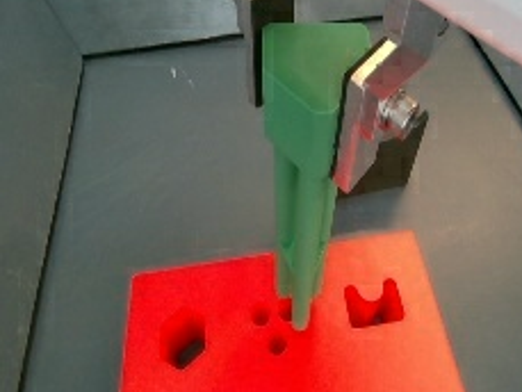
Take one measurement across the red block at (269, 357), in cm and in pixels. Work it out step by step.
Physical size ≈ 23.0 cm
Endpoints: (124, 357), (452, 357)
Apparent size = 452 - 124 = 328 px
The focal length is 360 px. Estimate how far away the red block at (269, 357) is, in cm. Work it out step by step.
Depth = focal length · physical size / apparent size = 360 · 23.0 / 328 = 25.2 cm
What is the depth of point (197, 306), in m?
0.266
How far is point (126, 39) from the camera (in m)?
0.484
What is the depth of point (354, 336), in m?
0.256
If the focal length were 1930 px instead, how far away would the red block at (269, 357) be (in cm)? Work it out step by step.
Depth = focal length · physical size / apparent size = 1930 · 23.0 / 328 = 135.3 cm
